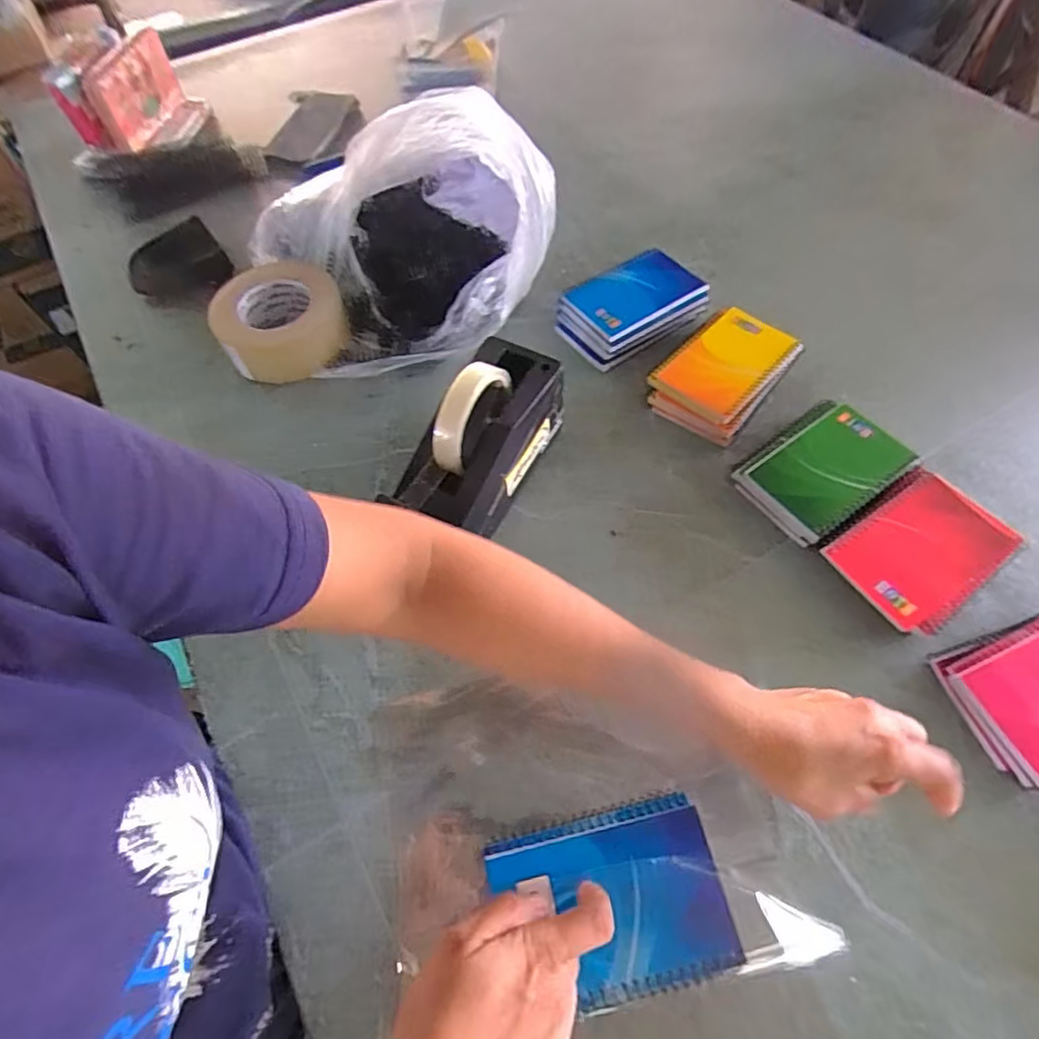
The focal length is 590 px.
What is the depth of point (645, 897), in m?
0.329
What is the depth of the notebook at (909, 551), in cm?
47.2
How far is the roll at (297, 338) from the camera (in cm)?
63.4
